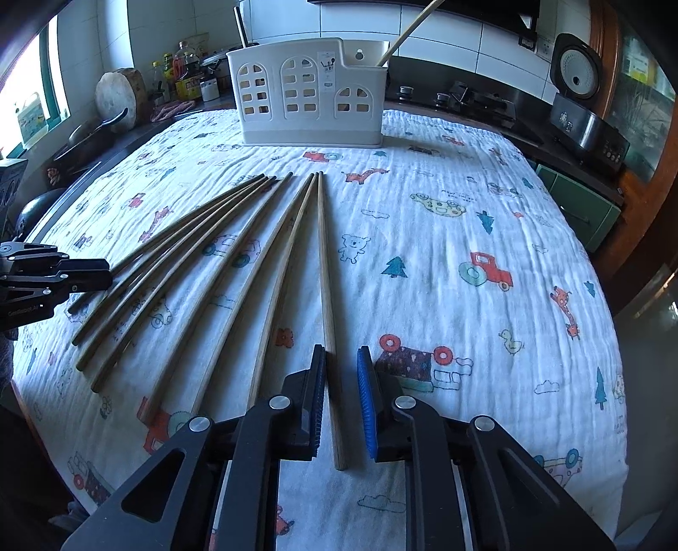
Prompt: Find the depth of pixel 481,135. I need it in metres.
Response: 0.374 m.

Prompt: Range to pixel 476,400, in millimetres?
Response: 115 mm.

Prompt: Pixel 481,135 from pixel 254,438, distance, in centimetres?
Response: Roughly 54.0 cm in a straight line.

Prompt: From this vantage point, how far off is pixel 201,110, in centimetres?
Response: It's 59.8 cm away.

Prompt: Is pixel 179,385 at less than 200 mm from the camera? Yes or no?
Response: yes

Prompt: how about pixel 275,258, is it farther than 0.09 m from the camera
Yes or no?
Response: yes

